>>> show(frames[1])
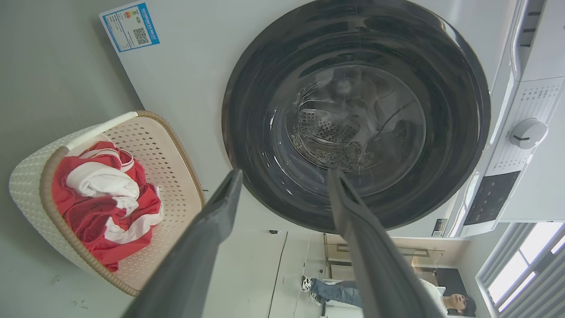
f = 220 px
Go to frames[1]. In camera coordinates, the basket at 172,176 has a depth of 49.0cm.
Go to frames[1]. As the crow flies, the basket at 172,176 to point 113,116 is 17.9cm.
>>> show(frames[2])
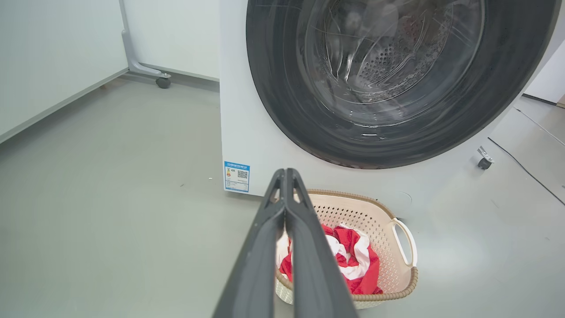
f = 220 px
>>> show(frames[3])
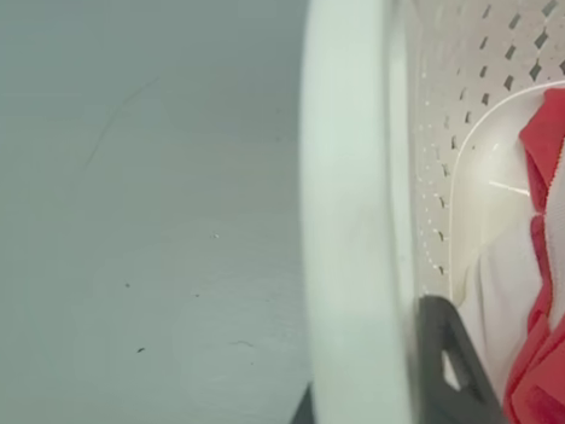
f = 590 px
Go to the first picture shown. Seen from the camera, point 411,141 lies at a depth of 42.2cm.
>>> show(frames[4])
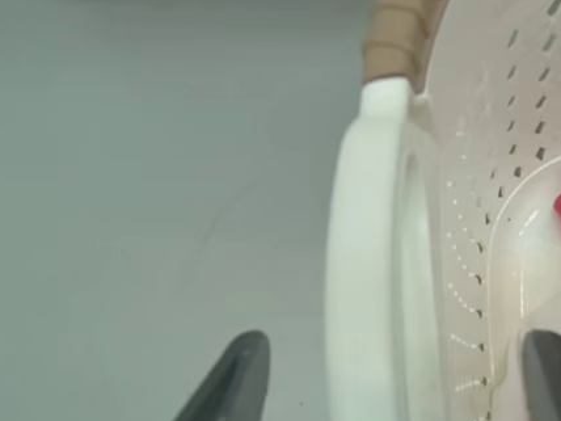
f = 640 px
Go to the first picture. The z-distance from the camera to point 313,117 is 47.1cm.
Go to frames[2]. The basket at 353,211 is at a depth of 56.2cm.
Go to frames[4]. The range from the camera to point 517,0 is 16.0cm.
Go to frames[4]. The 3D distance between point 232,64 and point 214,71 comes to 0.9cm.
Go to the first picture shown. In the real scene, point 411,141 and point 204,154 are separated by 45.6cm, point to point.
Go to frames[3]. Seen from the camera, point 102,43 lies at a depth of 28.4cm.
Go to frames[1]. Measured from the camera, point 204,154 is 52.0cm away.
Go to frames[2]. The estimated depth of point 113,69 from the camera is 110.6cm.
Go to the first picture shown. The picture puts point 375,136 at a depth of 45.8cm.
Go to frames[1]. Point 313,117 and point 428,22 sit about 24.6cm from each other.
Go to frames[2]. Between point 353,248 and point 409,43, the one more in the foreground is point 409,43.
